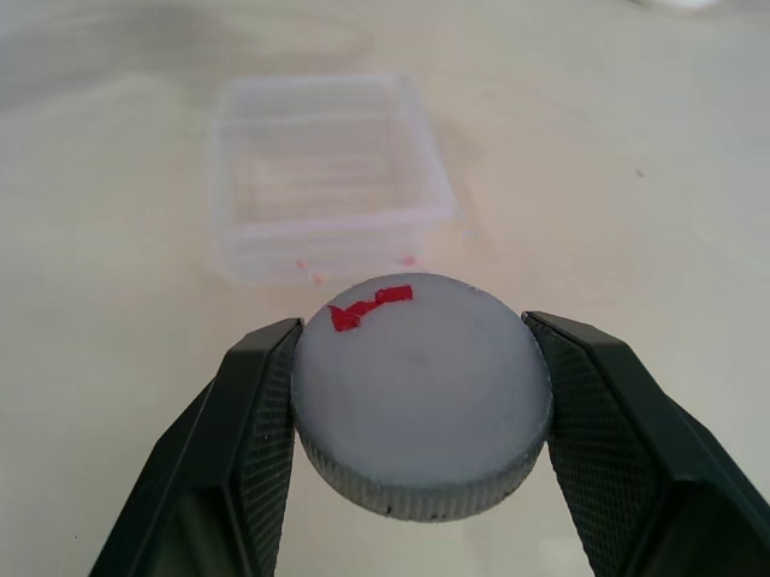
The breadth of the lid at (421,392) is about 4.6 cm.
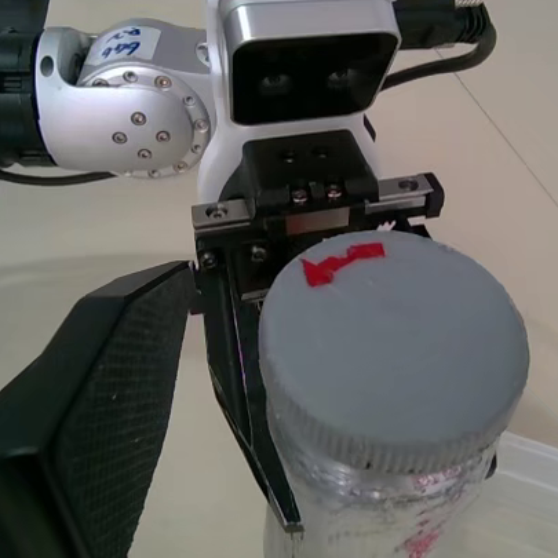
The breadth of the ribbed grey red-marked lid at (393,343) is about 4.3 cm.
